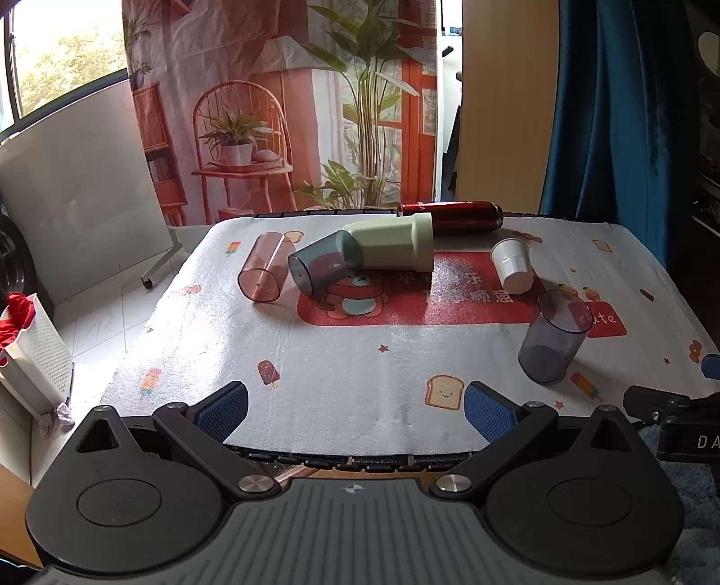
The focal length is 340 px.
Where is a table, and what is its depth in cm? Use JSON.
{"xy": [342, 360], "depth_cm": 38.9}
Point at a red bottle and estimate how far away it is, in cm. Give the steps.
Location: (450, 216)
Edge pixels: (451, 201), (452, 234)
Apparent size = √((452 − 451)² + (234 − 201)²) = 33 px
Actual size ≈ 5.9 cm
Distance from the camera = focal length × actual size ÷ apparent size = 340 × 5.9 ÷ 33 = 60.8 cm
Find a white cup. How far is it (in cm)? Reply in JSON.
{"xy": [513, 266], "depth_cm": 43.9}
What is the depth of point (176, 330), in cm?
43.5
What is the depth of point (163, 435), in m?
0.080
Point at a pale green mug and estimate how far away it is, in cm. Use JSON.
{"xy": [392, 245], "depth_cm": 46.8}
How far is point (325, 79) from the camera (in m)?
0.855
